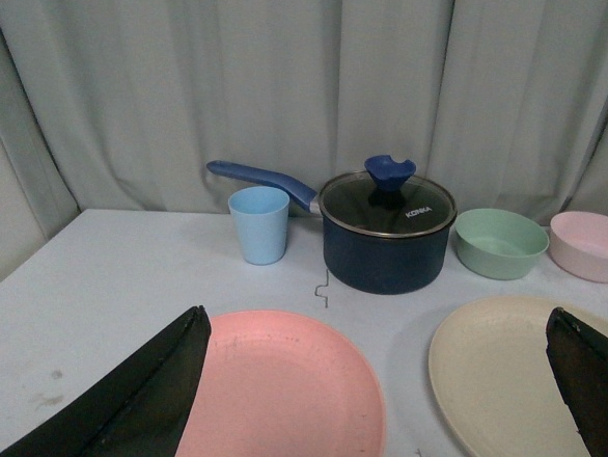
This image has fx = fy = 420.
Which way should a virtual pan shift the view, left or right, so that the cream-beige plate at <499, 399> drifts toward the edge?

left

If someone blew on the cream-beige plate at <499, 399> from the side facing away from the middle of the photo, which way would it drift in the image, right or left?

left

